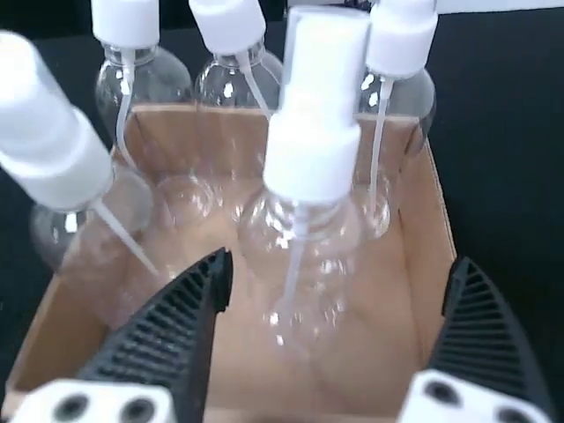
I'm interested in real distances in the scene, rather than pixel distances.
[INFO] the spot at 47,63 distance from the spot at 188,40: 0.11 m
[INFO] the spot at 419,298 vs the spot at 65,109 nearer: the spot at 65,109
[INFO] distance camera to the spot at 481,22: 0.32 m
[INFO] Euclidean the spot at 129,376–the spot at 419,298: 0.15 m
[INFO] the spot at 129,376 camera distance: 0.08 m
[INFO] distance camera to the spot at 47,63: 0.30 m
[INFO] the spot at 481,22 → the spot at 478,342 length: 0.31 m
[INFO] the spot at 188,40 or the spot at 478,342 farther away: the spot at 188,40
